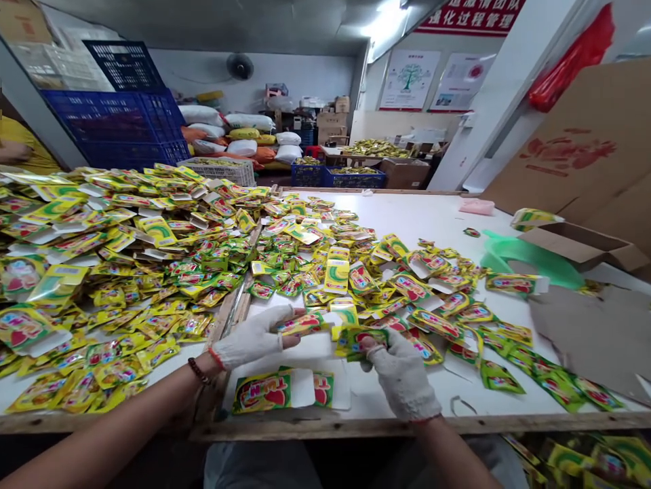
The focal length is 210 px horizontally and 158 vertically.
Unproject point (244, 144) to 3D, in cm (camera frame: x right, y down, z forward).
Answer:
(-125.2, -203.9, 318.3)

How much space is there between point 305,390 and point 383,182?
2904 millimetres

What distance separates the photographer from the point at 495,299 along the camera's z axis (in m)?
0.58

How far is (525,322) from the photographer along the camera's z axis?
52.9cm

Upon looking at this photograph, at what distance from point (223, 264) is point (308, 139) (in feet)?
15.51

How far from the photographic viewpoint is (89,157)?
1.80 m

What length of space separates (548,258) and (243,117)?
14.173 ft

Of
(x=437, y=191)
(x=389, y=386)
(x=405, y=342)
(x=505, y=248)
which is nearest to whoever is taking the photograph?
(x=389, y=386)

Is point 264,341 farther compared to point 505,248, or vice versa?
point 505,248

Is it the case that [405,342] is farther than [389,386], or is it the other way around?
[405,342]

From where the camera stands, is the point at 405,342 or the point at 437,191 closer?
the point at 405,342

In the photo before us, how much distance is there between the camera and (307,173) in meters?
3.04

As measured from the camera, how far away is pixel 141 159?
179.3 cm

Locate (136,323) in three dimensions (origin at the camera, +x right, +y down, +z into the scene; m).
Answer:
(-0.384, 0.213, 0.405)

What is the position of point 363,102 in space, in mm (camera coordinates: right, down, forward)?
(642, -3280, 3756)

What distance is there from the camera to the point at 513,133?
109.8 centimetres

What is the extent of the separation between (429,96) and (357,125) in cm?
126.7

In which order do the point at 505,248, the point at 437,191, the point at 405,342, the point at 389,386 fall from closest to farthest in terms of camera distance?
1. the point at 389,386
2. the point at 405,342
3. the point at 505,248
4. the point at 437,191

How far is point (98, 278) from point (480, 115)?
1903 mm

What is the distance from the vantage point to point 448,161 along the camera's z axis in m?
1.51

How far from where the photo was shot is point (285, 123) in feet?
14.37

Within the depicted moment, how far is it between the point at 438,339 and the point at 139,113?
7.752 feet

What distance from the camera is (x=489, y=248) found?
2.257 feet
